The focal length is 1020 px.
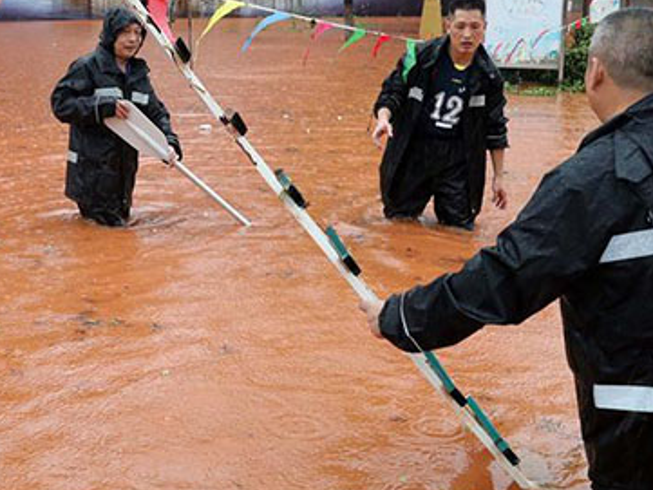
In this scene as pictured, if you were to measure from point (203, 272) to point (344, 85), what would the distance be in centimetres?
1018

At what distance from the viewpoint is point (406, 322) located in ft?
9.79

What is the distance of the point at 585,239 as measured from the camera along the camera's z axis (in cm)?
278

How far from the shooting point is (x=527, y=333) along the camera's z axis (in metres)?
5.20

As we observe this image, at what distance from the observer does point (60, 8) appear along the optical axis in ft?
97.3

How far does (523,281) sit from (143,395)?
2013 mm

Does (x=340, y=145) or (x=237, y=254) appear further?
(x=340, y=145)

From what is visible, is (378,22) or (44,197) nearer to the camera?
(44,197)

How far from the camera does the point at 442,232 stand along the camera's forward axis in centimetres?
702

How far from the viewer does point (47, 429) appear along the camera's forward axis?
391cm

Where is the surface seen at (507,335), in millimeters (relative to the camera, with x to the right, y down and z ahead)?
(902, 452, 5175)

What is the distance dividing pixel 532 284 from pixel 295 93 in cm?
1209

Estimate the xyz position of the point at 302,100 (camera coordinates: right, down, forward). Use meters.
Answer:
(-0.32, -1.96, 13.82)

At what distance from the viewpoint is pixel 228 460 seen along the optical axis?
372 cm

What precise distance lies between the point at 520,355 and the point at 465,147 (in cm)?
228

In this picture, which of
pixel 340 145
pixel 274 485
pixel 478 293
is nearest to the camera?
pixel 478 293

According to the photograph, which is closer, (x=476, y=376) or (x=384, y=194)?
(x=476, y=376)

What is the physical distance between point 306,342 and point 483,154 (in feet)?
8.34

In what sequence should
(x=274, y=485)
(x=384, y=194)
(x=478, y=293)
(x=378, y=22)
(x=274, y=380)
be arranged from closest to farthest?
(x=478, y=293) → (x=274, y=485) → (x=274, y=380) → (x=384, y=194) → (x=378, y=22)

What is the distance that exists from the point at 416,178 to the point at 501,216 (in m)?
0.91

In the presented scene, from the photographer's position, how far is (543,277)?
280 centimetres

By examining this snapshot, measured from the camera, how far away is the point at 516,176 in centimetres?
888

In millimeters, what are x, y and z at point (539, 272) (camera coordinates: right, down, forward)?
(573, 73, 2792)
